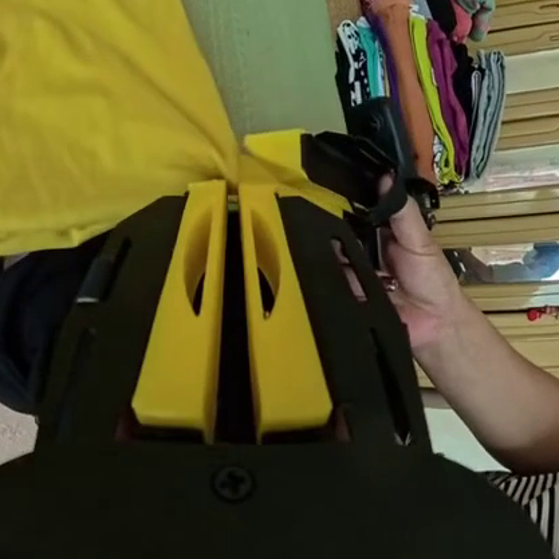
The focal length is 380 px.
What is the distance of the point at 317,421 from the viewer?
7.0cm

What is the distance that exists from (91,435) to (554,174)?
1748mm

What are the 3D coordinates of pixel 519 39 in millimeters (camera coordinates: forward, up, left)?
(1161, 904, -1026)

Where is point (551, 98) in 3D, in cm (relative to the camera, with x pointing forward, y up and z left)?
(119.5, 65.6, -113.9)

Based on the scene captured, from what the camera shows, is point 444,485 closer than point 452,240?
Yes

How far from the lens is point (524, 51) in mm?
1170

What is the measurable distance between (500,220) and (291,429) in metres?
1.704

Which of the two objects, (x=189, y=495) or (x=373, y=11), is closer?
(x=189, y=495)

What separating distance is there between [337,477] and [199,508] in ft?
0.070

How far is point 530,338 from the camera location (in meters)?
1.458

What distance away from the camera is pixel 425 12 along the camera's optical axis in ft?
3.053

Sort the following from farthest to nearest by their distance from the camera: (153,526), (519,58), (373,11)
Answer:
(519,58) → (373,11) → (153,526)

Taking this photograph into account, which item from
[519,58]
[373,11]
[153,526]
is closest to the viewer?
[153,526]

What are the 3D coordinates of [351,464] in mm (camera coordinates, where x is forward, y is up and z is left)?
(59, -30, -12)

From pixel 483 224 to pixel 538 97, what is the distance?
58.6 centimetres

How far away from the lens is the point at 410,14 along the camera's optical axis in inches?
26.05

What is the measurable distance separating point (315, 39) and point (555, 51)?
4.188 feet

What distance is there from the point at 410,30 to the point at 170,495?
880 millimetres

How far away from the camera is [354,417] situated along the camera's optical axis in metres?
0.069

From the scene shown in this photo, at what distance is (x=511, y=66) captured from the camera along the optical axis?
1.239 metres

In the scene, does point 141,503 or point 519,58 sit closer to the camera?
point 141,503

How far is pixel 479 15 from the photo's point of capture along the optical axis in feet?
3.092

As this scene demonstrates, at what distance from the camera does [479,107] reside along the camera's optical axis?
3.201ft
